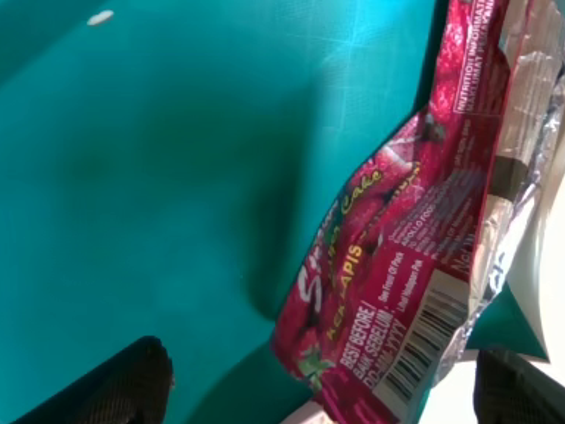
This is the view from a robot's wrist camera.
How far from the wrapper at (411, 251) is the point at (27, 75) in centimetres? 11.3 centimetres.
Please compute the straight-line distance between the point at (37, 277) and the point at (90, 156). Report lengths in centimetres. 4.2 centimetres.
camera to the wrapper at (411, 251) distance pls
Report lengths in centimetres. 11.3 centimetres.
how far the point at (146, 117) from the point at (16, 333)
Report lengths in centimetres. 8.0 centimetres.
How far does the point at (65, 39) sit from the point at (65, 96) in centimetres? 1.5 centimetres.
